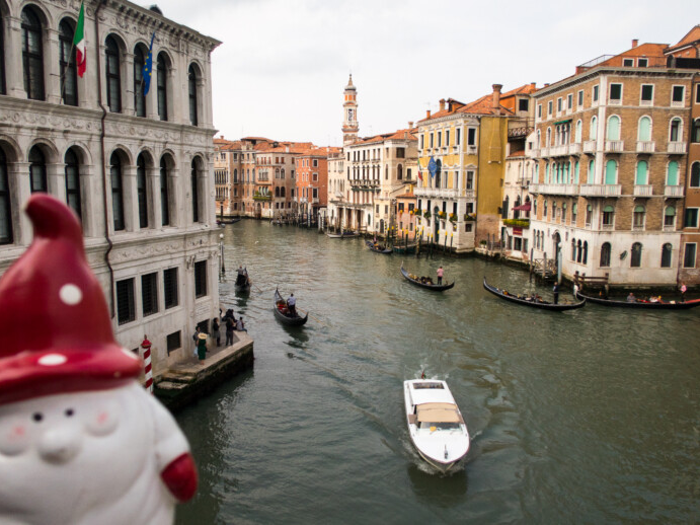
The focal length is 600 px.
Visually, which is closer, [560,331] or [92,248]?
[92,248]

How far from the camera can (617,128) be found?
91.6 ft

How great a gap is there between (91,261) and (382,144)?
46.3 meters

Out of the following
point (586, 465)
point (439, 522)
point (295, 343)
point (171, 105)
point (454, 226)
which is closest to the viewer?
point (439, 522)

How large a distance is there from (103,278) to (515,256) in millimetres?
30418

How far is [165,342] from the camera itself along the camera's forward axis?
14788 millimetres

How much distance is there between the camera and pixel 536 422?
14.7 m

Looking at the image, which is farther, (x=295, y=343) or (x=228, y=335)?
(x=295, y=343)

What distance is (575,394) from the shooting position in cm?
1629

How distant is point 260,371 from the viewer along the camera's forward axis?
17620 mm

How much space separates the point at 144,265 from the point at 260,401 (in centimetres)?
458

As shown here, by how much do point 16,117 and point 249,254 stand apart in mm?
33352

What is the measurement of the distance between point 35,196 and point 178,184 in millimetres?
12539

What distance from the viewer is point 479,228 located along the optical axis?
141ft

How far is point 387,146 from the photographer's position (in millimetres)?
55868

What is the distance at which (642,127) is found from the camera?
1101 inches

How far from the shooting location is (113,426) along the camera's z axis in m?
3.08

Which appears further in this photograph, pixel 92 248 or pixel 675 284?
pixel 675 284

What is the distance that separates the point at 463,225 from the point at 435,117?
9553 mm

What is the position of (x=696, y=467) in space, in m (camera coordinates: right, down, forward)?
(7.23, 4.28, 12.65)

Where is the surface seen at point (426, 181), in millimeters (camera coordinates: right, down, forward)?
(6280, -6582, 49020)

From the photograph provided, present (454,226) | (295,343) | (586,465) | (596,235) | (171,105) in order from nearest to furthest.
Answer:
(586,465) → (171,105) → (295,343) → (596,235) → (454,226)

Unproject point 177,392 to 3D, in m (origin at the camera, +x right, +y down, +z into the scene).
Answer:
(-4.05, 3.06, 13.99)
